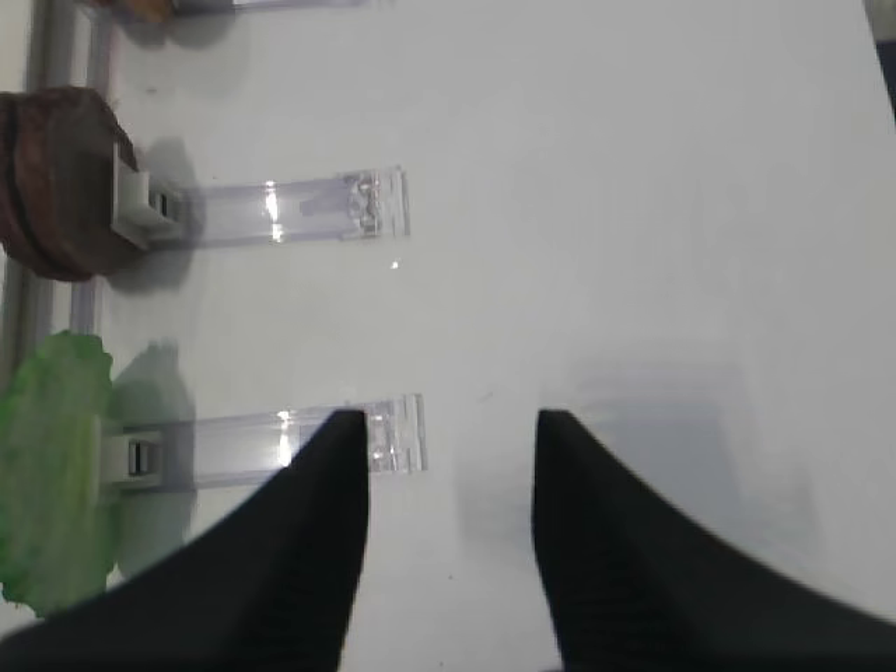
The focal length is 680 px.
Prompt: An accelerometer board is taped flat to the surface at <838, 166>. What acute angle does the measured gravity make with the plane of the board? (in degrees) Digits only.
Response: 90

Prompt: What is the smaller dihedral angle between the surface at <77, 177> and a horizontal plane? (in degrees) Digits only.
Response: 90

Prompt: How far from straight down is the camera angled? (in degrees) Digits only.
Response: 12

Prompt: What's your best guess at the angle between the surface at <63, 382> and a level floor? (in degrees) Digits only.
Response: 88

